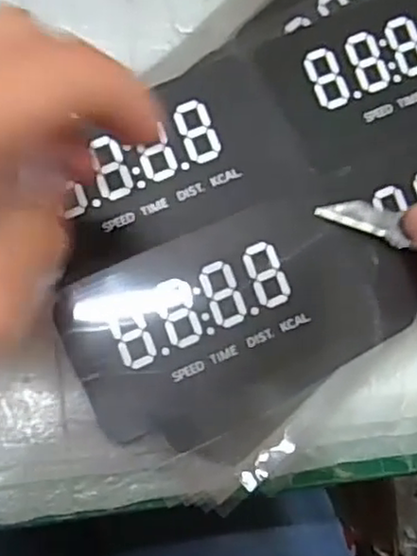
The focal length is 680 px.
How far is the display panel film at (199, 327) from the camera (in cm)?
25.8
